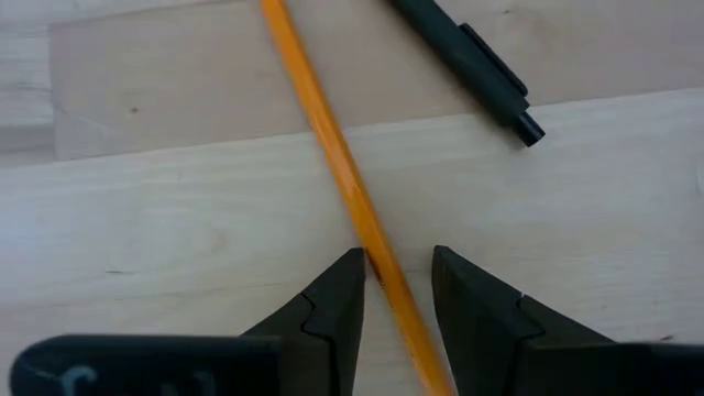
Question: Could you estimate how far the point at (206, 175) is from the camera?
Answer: 11.1 centimetres.

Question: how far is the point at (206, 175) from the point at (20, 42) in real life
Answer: 7.6 centimetres.

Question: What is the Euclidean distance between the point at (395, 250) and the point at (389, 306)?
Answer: 1.7 centimetres.

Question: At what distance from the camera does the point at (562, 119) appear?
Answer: 10.8 centimetres.

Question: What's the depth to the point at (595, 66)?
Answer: 10.9 centimetres.

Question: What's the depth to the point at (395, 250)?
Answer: 10.8 centimetres.

